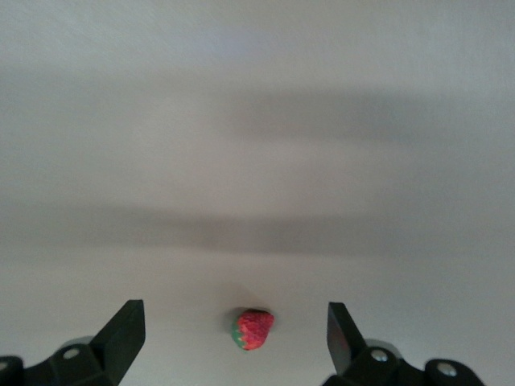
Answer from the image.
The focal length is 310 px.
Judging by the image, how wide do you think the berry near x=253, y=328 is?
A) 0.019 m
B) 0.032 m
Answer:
B
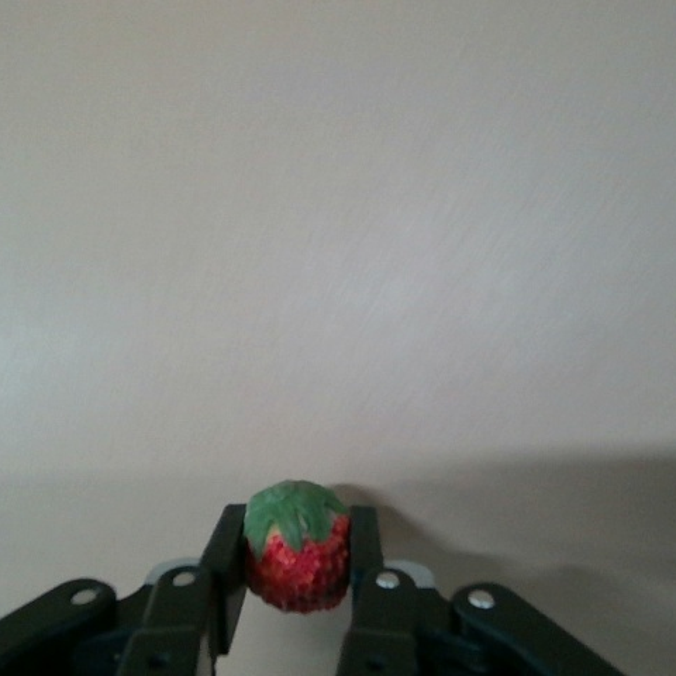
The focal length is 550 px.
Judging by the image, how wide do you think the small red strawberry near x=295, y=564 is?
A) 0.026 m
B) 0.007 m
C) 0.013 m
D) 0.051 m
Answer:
A
